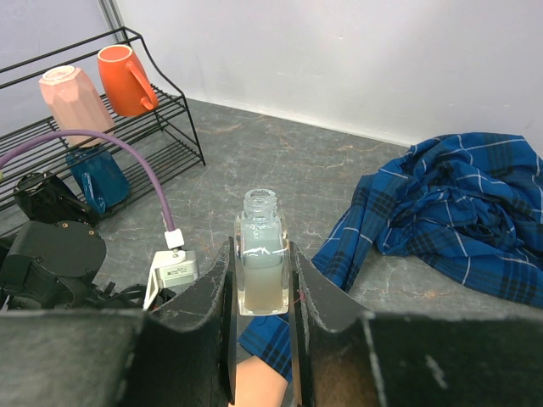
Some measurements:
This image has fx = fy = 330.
bigger irl: the orange mug or the bottle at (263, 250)?
(A) the bottle
(B) the orange mug
Answer: B
What displacement of the bottle at (263, 250), in camera-frame left/right, up/down and forward/back, would make it coincide with the orange mug at (127, 86)?
(A) 25 cm left, 22 cm down, 45 cm forward
(B) 25 cm left, 22 cm up, 45 cm forward
(C) 25 cm right, 22 cm down, 45 cm forward
(D) 25 cm right, 22 cm up, 45 cm forward
Answer: B
